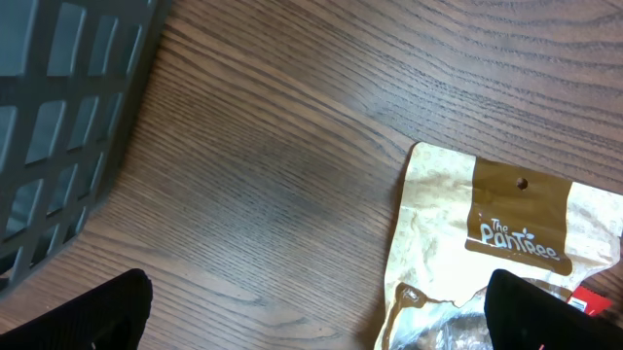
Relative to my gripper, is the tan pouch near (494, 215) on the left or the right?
I'd say right.
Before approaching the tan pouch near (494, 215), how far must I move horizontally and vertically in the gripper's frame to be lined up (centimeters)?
The gripper should go 11.9 cm right and 4.1 cm down.
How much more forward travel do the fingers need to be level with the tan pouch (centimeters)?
Approximately 10.3 cm.
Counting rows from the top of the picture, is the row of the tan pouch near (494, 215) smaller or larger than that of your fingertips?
The row number is smaller for the tan pouch near (494, 215).
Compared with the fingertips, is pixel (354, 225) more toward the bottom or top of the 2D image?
Pixel (354, 225) is nearer the top of the 2D image than the fingertips.
